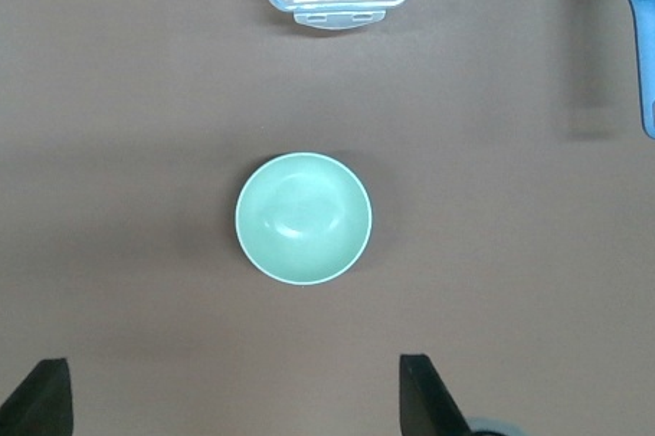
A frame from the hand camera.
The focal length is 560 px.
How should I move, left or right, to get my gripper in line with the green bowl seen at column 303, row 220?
right

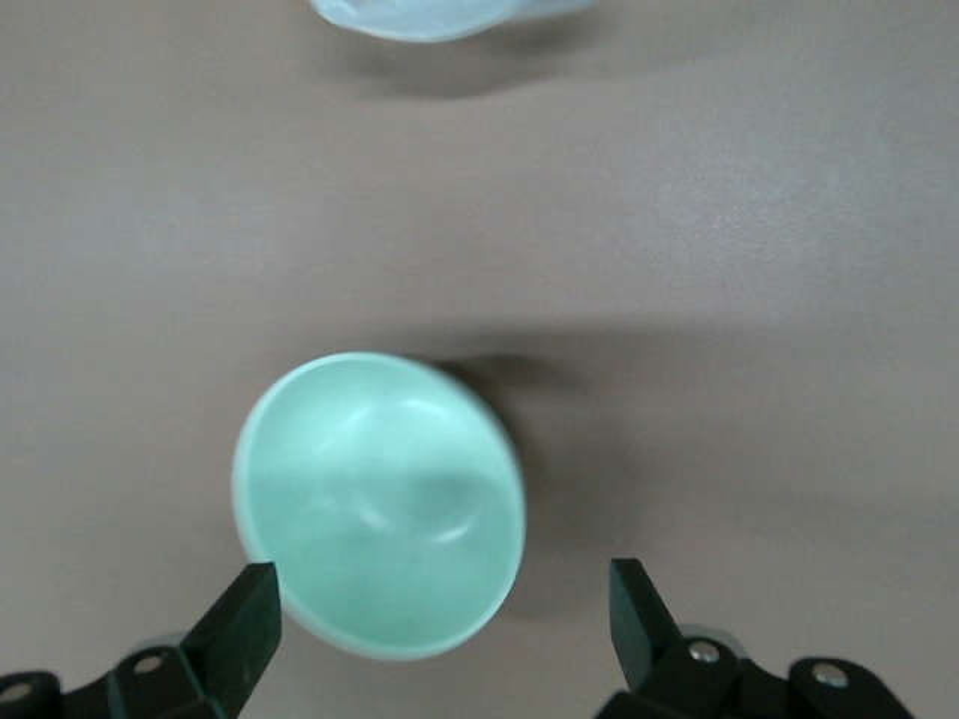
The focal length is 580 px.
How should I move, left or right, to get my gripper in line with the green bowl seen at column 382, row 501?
left

